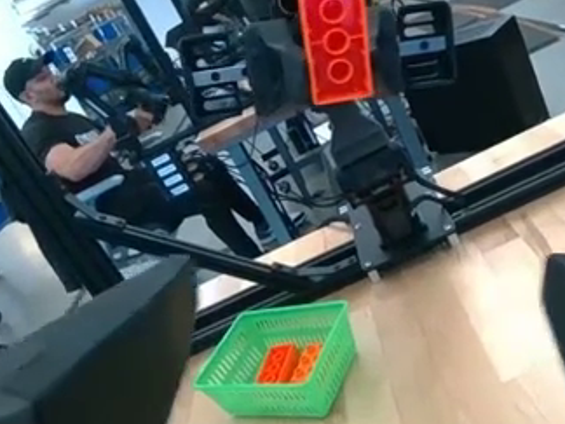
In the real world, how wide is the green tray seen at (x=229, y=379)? 156 mm
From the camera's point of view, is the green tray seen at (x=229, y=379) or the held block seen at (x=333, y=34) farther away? the green tray
